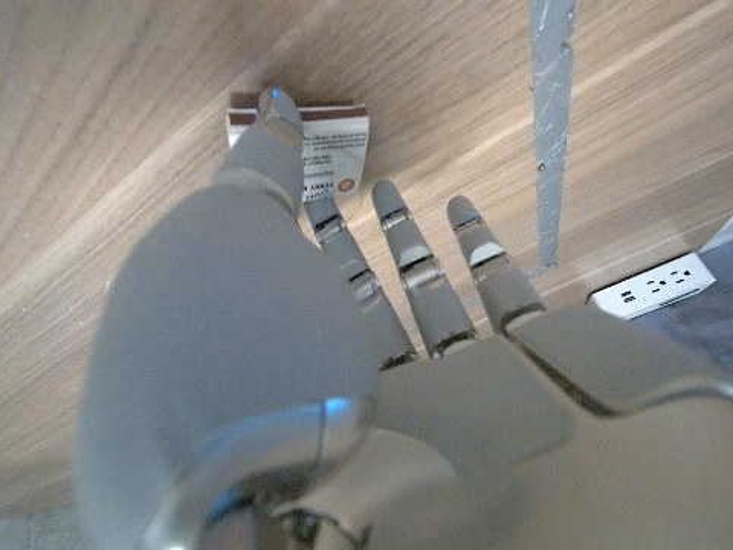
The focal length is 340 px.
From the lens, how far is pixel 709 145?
26.9cm

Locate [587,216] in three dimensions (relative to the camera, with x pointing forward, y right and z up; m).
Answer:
(0.308, 0.195, 0.048)

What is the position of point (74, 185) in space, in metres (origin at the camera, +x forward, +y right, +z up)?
(0.141, -0.124, 0.035)

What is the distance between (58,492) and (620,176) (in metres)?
1.023

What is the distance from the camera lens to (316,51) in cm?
12.8

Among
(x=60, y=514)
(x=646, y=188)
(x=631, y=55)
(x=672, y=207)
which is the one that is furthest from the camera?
(x=60, y=514)

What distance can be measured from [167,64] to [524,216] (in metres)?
0.252

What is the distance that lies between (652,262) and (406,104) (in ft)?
1.712

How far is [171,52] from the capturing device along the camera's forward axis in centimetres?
11.4

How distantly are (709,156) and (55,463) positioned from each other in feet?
2.739

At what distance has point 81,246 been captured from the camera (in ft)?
0.553

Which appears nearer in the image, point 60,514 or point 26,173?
point 26,173

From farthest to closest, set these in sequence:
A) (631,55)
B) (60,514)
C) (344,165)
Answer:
(60,514) > (631,55) > (344,165)

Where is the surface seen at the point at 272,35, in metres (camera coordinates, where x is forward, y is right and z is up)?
(0.119, -0.033, 0.076)

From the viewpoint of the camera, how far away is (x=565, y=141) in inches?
8.43

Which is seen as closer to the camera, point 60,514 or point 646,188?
point 646,188

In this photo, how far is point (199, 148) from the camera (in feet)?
0.475

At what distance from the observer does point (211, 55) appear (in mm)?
118

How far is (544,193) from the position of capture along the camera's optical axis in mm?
256

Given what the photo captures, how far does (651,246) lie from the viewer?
43.7 cm

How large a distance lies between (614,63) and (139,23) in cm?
20.7

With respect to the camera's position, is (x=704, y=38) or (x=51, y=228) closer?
(x=51, y=228)

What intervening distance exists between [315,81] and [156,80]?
0.186 ft
